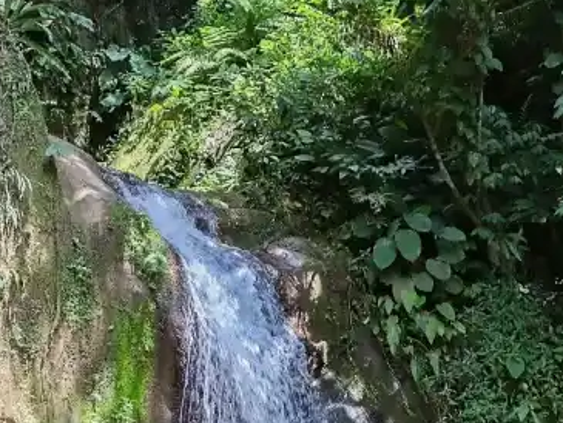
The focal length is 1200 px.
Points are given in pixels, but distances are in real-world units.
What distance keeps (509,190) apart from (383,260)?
5.26 ft

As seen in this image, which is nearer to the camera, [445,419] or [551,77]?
[445,419]

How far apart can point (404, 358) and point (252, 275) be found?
149 cm

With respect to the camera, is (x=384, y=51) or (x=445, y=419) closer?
(x=445, y=419)

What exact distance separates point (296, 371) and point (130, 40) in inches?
260

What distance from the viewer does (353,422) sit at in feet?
30.7

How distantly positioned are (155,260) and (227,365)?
0.96 meters

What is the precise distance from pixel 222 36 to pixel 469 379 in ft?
17.1

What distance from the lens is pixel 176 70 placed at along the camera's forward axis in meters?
13.4

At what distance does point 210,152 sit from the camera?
12.3 meters

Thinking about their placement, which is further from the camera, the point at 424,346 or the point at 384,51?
the point at 384,51

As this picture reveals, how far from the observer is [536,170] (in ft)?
35.3

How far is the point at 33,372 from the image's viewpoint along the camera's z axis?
843 centimetres

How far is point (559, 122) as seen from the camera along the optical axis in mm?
11488

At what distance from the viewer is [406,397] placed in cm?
981

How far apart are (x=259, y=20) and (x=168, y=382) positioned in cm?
578

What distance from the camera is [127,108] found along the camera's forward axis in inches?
562

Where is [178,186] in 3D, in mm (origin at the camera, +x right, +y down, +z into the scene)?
(-1053, -259, 12339)

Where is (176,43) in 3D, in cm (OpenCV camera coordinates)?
(-120, -192, 1386)

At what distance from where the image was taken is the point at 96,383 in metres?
8.60

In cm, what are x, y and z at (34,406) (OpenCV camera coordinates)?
(-170, 135, 836)
